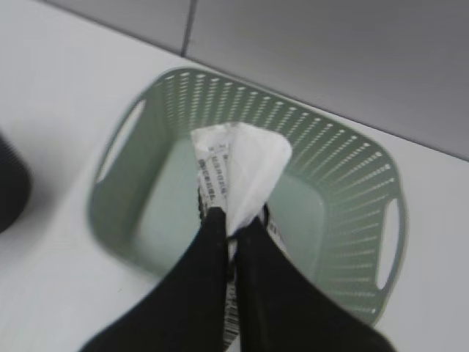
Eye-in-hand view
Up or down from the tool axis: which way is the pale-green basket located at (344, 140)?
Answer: down
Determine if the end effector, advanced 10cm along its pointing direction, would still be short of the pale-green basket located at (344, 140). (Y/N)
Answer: Y
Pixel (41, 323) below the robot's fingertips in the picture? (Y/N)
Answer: Y
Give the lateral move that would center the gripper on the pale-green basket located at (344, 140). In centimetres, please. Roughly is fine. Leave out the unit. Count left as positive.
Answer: -9
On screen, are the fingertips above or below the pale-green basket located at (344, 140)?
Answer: below
